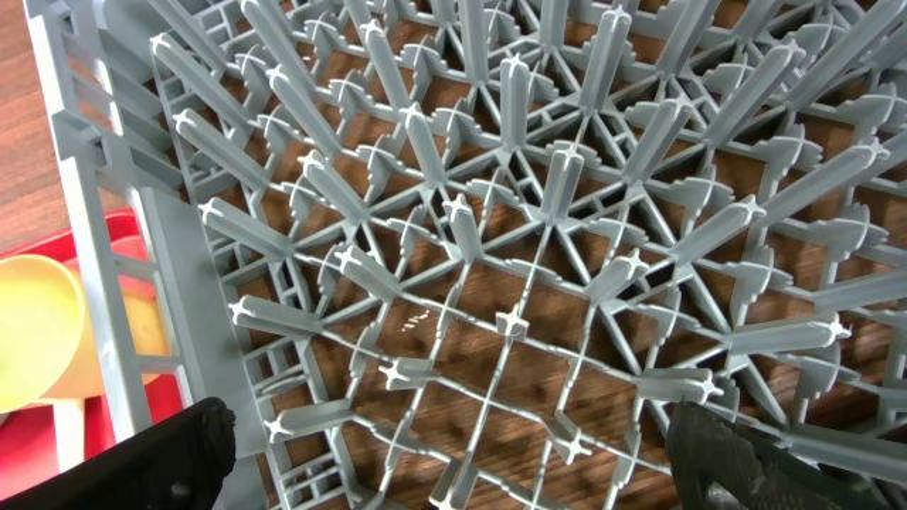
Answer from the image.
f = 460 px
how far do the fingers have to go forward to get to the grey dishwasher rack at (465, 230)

132 millimeters

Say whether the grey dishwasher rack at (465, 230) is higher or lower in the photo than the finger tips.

higher

